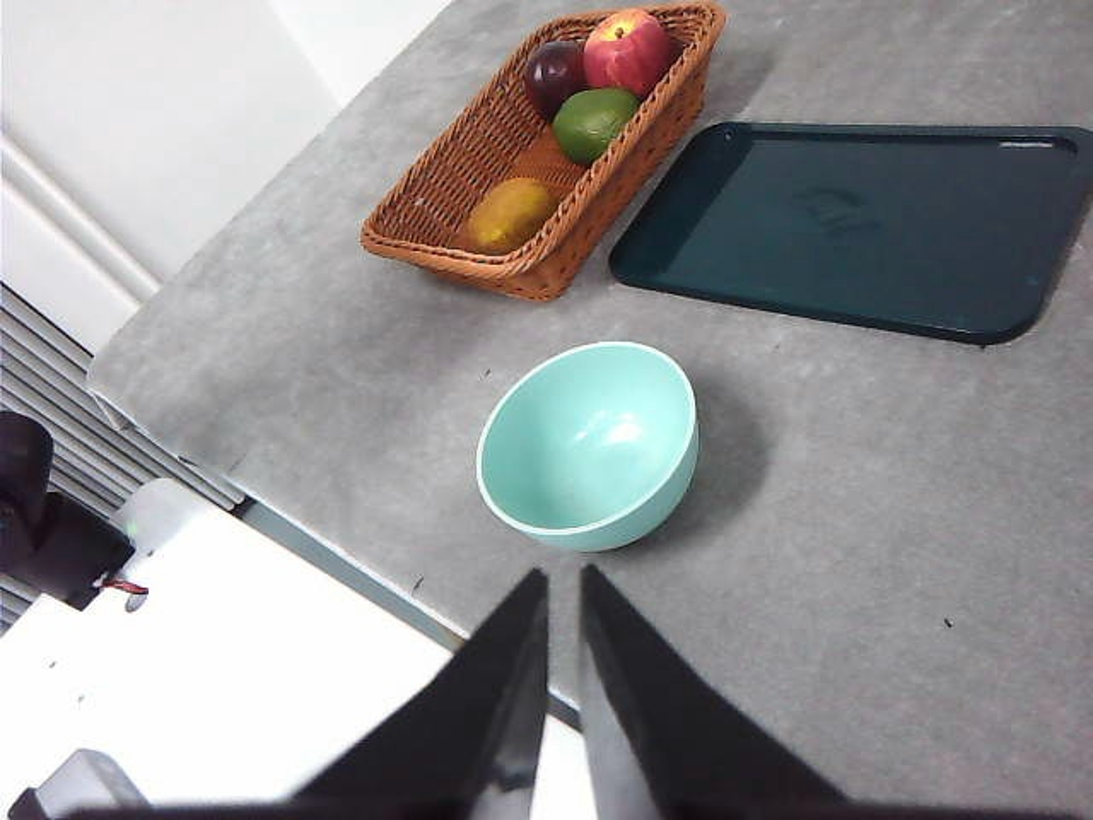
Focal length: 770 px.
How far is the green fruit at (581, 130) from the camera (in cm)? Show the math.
Physical size ≈ 6.2 cm
Endpoints: (562, 153), (617, 88)
Apparent size = √((617 - 562)² + (153 - 88)²) = 85 px
Distance = focal length · physical size / apparent size = 770 · 6.2 / 85 = 56.2 cm
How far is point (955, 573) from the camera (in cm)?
33.3
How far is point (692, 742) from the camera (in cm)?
7.4
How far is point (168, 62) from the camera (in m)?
1.38
